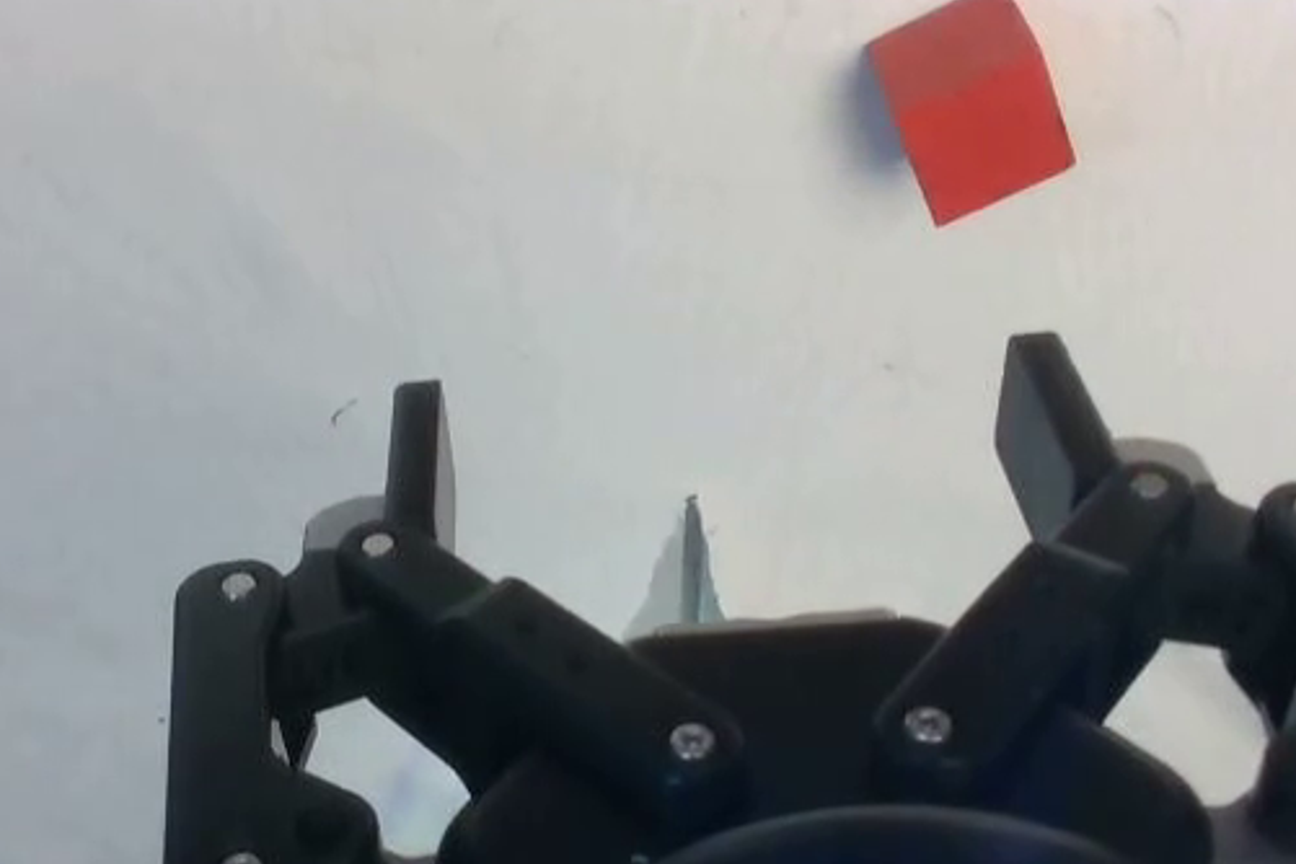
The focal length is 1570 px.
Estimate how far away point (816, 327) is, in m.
0.63
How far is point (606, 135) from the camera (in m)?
0.57
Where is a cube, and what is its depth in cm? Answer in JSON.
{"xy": [971, 99], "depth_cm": 50.6}
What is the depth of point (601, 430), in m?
0.66
